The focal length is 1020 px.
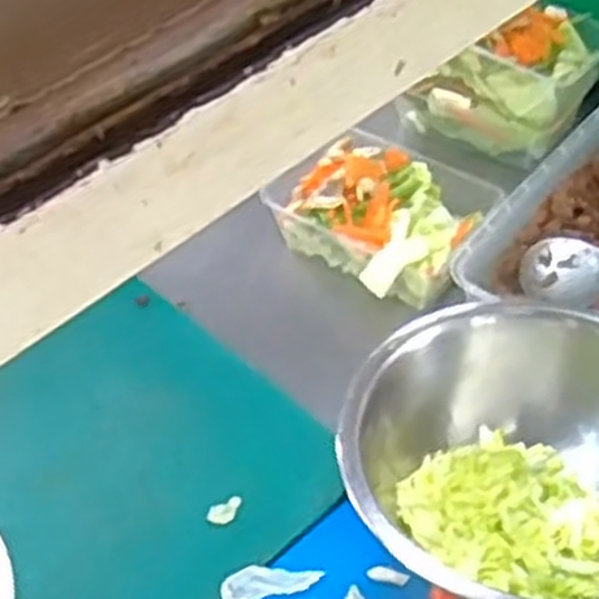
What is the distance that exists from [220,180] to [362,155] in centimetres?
66.9

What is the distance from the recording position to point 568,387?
0.63 metres

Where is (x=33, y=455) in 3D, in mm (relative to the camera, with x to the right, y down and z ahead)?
(-180, 105, 696)

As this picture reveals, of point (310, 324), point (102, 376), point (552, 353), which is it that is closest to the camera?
point (552, 353)

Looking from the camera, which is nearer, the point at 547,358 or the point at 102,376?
the point at 547,358

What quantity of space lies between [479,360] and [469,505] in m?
0.09

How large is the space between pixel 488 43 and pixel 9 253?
75.6 cm

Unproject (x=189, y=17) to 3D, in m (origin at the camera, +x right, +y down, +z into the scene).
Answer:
(-0.018, -0.047, 0.175)

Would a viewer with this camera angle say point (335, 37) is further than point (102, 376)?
No

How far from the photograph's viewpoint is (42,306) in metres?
0.17

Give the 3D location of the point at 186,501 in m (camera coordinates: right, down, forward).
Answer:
(-0.073, 0.132, 0.664)

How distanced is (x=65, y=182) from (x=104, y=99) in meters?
0.02

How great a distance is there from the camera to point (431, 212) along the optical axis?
811 millimetres

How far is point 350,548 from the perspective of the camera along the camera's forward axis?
2.078 feet

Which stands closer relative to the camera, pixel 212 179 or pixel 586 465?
pixel 212 179

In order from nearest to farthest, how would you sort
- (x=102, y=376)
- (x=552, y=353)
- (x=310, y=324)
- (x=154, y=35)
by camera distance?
(x=154, y=35) < (x=552, y=353) < (x=102, y=376) < (x=310, y=324)

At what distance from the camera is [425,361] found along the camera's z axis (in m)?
0.59

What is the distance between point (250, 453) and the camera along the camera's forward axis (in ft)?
2.23

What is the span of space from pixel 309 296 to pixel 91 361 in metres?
0.19

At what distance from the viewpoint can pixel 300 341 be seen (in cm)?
83.4

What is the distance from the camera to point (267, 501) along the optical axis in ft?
2.16

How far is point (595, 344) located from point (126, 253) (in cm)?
49.0

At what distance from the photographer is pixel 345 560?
2.063 feet
